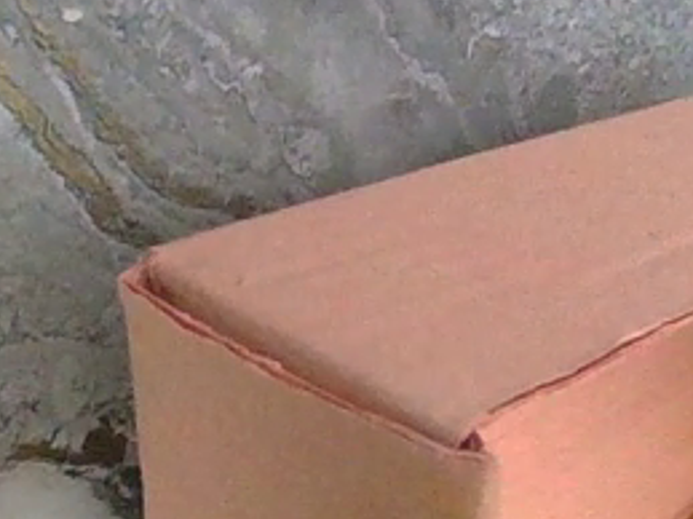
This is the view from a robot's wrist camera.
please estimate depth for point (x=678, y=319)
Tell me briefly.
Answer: Looks like 9 cm.
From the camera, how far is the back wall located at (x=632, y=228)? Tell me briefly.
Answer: 10 cm or so.
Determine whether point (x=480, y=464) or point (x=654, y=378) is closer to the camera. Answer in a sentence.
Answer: Point (x=480, y=464) sits closer.
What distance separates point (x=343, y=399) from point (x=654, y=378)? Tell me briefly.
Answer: Around 11 cm, point to point.
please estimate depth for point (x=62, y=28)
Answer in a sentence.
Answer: It's about 10 cm away.
